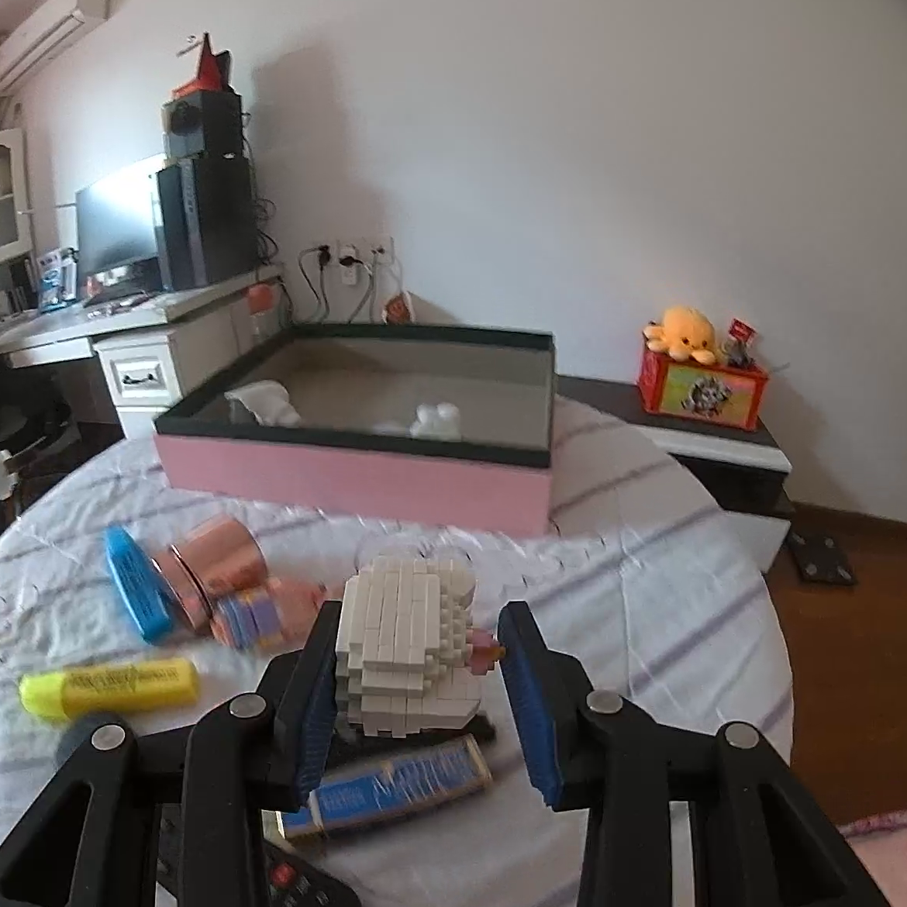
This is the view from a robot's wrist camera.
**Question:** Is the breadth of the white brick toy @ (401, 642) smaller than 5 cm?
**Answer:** Yes

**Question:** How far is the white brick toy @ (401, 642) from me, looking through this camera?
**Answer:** It's about 9.5 cm away.

